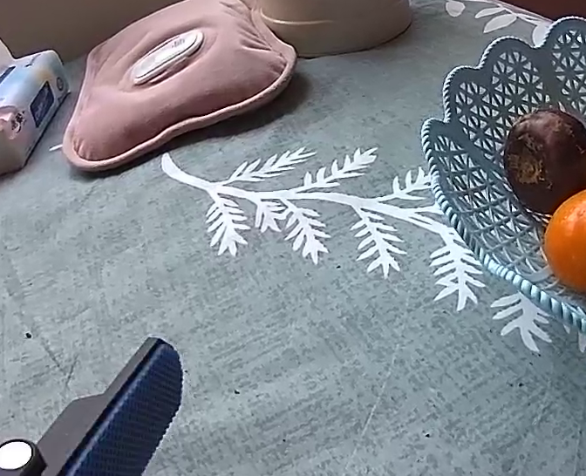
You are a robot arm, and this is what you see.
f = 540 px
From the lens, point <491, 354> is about 0.18 meters away.
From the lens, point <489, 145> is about 0.22 meters away.
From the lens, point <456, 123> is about 0.21 meters away.
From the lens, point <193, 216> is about 0.28 meters away.
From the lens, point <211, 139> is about 0.32 meters away.
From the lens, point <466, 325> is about 0.19 meters away.
